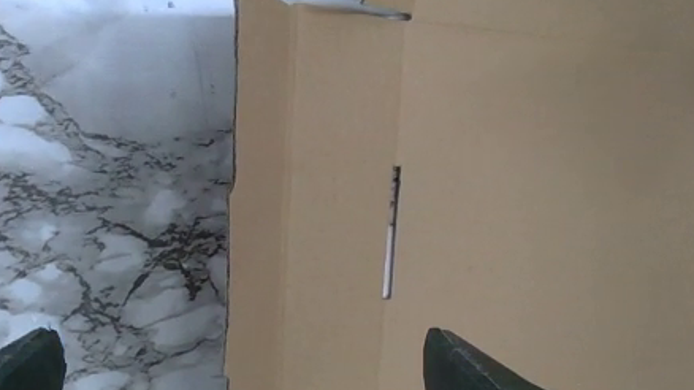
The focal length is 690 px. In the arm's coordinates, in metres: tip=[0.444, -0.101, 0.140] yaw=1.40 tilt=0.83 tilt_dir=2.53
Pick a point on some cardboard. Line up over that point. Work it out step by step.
Cardboard: pixel (661, 217)
Where the gripper would land: (113, 267)
Error right in the image: about 0.308 m
Error up in the image: about 0.008 m
Image right, in the arm's axes = (cos(yaw), sin(yaw)) = (cos(1.40), sin(1.40)) = (0.170, 0.985)
Image up, in the arm's axes = (-sin(yaw), cos(yaw)) = (-0.985, 0.170)
Move = error right * image right + error up * image up = 0.308 * (0.170, 0.985) + 0.008 * (-0.985, 0.170) = (0.044, 0.305) m
New position = tip + move = (0.444, -0.101) + (0.044, 0.305) = (0.488, 0.204) m
Distance to move = sqrt(0.044^2 + 0.305^2) = 0.308 m
Lined up already (within 0.02 m)? 0.308 >= 0.02, so no
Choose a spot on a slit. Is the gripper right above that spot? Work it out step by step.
Slit: pixel (392, 237)
Where the gripper would land: (113, 267)
Error right in the image: about 0.125 m
Error up in the image: about 0.005 m
Image right, in the arm's axes = (cos(yaw), sin(yaw)) = (cos(1.40), sin(1.40)) = (0.170, 0.985)
Image up, in the arm's axes = (-sin(yaw), cos(yaw)) = (-0.985, 0.170)
Move = error right * image right + error up * image up = 0.125 * (0.170, 0.985) + 0.005 * (-0.985, 0.170) = (0.016, 0.124) m
New position = tip + move = (0.444, -0.101) + (0.016, 0.124) = (0.460, 0.023) m
Distance to move = sqrt(0.016^2 + 0.124^2) = 0.125 m
Lined up (within 0.02 m)? 0.125 >= 0.02, so no
